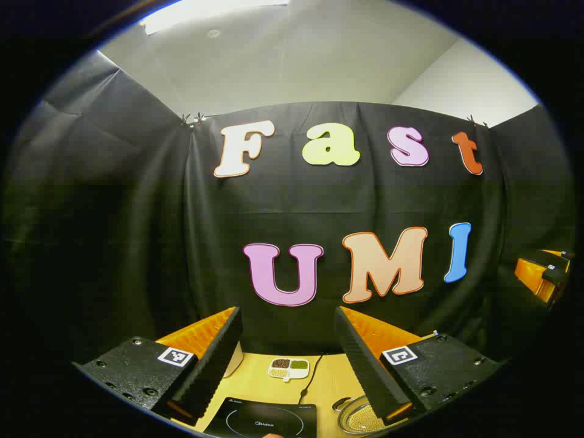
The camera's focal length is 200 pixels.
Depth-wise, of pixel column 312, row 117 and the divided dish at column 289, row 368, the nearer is the divided dish at column 289, row 368.
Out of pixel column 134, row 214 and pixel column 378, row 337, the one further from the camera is pixel column 134, row 214.
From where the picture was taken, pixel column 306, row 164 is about 790 millimetres away.
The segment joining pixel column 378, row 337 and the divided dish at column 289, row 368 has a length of 716 millimetres.
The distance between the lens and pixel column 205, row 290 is 744 millimetres.
